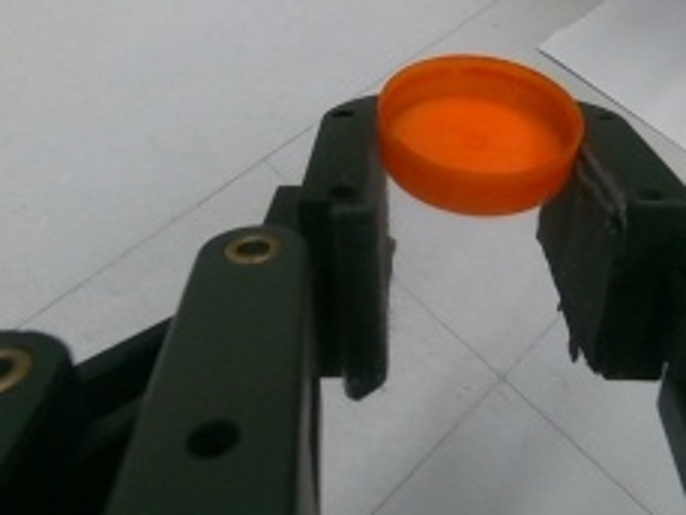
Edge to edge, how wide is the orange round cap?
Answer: 3.2 cm
